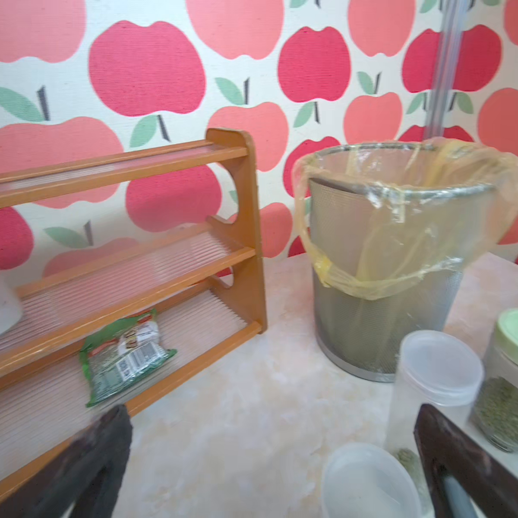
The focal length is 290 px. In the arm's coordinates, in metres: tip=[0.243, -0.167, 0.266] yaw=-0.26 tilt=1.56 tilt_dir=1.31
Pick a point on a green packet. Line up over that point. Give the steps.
Green packet: at (120, 355)
Where the gripper would land: below the picture
Gap right in the picture: about -0.236 m
Gap up in the picture: about 0.248 m
Picture right, in the arm's axes = (cos(yaw), sin(yaw)) = (cos(-0.26), sin(-0.26)) = (0.966, -0.257)
Picture up, in the arm's axes = (-sin(yaw), cos(yaw)) = (0.257, 0.966)
Move = gap right * picture right + gap up * picture up = -0.236 * (0.966, -0.257) + 0.248 * (0.257, 0.966) = (-0.164, 0.300) m
Goal = tip + move = (0.243, -0.167) + (-0.164, 0.300) = (0.079, 0.133) m
Length of the move = sqrt((-0.164)^2 + 0.300^2) = 0.342 m
Already lined up (within 0.02 m)? 0.342 >= 0.02, so no
